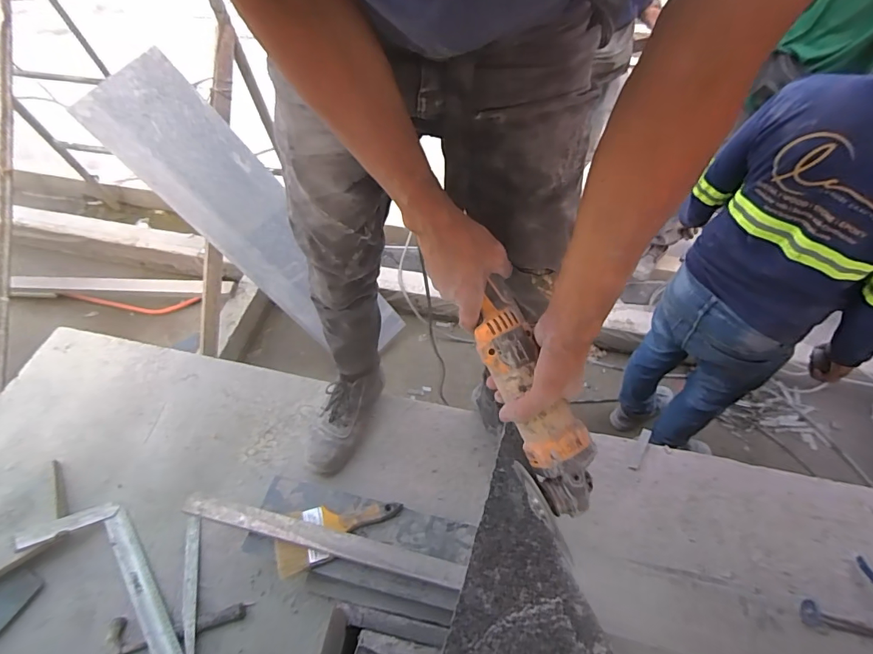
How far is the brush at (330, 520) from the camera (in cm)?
82.5
